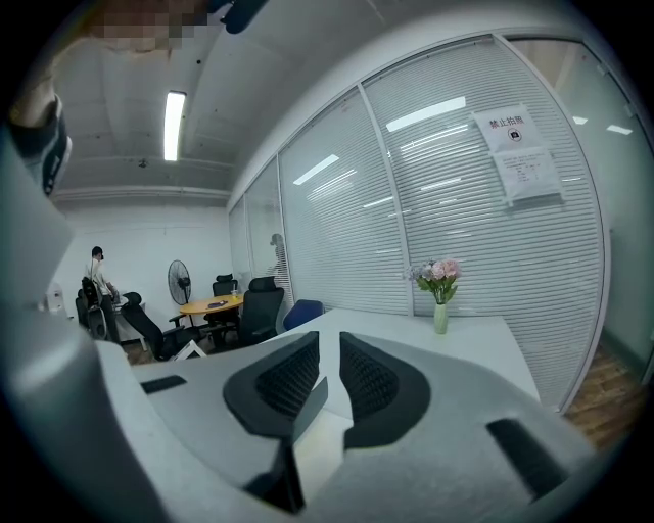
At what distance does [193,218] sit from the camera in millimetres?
2584

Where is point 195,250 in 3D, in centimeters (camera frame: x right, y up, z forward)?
(-274.2, 11.0, 255.3)

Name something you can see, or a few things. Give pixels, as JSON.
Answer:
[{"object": "window blinds", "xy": [450, 203]}, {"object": "ceiling strip light", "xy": [173, 125]}]

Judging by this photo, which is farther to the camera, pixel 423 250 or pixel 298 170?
pixel 298 170

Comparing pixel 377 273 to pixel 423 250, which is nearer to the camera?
pixel 423 250

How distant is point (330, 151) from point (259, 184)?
50.84 inches

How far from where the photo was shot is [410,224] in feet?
2.414

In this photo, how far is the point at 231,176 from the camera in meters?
2.795

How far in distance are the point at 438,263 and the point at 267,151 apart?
7.126ft

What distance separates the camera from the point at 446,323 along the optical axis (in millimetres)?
498

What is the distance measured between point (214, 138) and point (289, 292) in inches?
126.95

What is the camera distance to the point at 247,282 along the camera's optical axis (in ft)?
7.844

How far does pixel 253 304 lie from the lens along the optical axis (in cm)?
145.5

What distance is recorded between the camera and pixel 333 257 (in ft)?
3.611

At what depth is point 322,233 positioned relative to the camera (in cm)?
115.4

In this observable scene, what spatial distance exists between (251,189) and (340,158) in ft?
5.488

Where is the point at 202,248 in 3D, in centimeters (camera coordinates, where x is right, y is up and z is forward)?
(-263.2, 15.4, 265.2)

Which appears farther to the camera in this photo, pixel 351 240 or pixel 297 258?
pixel 297 258
